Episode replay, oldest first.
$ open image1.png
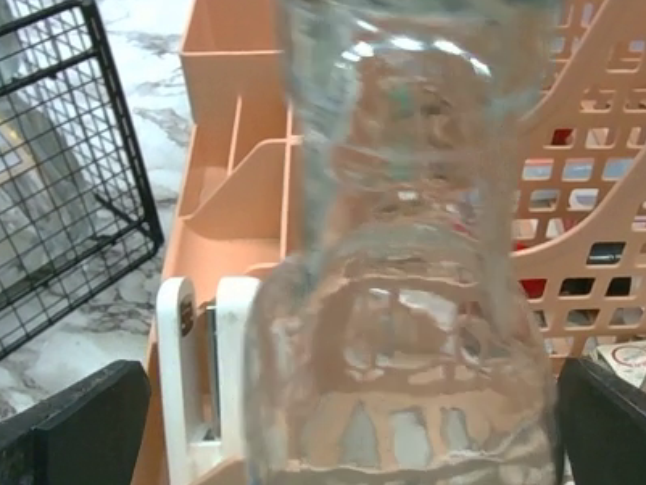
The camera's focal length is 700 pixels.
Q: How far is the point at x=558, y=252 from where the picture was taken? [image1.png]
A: 270 mm.
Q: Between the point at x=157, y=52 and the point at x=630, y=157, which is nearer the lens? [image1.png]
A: The point at x=630, y=157.
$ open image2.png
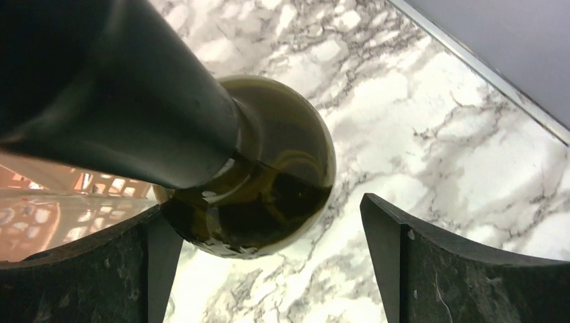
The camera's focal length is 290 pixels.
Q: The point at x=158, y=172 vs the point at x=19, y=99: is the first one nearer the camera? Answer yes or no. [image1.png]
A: No.
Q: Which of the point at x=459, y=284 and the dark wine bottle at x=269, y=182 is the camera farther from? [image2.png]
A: The dark wine bottle at x=269, y=182.
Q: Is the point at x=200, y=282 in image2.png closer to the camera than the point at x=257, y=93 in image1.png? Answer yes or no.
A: Yes.
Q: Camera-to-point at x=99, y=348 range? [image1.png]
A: 360 mm.
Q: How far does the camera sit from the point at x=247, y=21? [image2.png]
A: 337 mm.
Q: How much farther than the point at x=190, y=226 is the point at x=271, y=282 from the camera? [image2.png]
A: 182 mm.
